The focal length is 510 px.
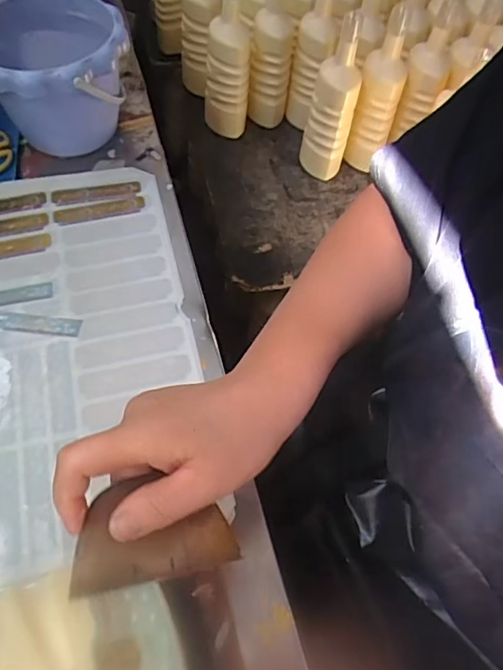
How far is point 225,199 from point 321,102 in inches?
8.95

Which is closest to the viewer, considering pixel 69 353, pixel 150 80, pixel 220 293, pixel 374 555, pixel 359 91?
pixel 374 555

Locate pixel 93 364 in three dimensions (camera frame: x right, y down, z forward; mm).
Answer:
(-137, 26, 438)

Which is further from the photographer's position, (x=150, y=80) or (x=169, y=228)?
(x=150, y=80)

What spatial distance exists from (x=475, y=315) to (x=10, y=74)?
443 mm

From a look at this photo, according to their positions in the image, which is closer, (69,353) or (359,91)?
(69,353)

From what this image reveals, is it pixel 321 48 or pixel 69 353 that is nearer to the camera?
pixel 69 353

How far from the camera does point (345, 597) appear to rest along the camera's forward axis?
1.282 ft

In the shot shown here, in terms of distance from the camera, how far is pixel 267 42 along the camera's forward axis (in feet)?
2.916

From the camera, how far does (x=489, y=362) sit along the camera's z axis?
252mm

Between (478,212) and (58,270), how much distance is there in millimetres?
377

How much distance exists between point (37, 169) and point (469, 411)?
509 millimetres

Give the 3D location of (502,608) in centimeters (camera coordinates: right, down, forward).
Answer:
(12.8, 14.0, 25.8)

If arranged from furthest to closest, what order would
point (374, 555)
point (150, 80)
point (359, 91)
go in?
point (150, 80) > point (359, 91) > point (374, 555)

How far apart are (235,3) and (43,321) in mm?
677

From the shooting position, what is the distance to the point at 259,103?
39.05 inches

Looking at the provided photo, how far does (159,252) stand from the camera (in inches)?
20.06

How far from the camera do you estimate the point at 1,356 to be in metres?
0.438

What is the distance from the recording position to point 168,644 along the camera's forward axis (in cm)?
24.2

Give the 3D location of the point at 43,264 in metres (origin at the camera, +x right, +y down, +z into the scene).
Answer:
(-0.202, -0.068, 0.495)

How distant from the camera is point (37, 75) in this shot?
46.7 centimetres

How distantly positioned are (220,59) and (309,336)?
28.96 inches

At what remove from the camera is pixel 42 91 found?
0.475 metres
